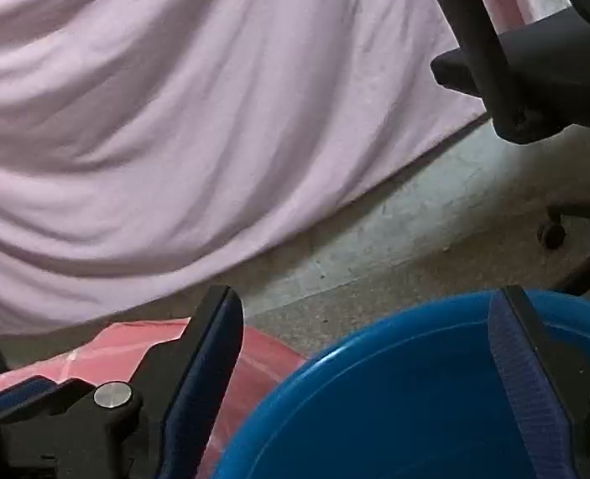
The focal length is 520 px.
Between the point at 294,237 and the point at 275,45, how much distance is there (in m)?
0.44

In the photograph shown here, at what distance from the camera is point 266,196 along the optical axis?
3.649ft

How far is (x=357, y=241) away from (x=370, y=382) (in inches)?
34.55

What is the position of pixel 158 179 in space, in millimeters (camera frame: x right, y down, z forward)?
(-300, -123, 1097)

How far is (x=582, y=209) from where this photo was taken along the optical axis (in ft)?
2.87

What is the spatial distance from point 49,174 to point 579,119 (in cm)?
108.0

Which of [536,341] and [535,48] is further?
[535,48]

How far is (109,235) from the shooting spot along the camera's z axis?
113.6cm

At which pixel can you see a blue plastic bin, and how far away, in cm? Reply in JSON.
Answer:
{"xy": [347, 441], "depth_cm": 33.8}

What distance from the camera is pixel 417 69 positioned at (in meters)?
1.00

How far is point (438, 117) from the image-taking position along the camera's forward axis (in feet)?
3.43

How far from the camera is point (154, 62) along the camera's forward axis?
994 millimetres

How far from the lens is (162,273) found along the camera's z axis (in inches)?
46.98

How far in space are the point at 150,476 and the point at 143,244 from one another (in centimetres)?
111.8

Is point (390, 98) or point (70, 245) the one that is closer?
point (390, 98)

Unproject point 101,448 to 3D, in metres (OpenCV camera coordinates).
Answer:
(-0.030, 0.033, 0.071)

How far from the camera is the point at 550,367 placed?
0.264 ft

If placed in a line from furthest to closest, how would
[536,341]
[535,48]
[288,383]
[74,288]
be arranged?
[74,288]
[535,48]
[288,383]
[536,341]
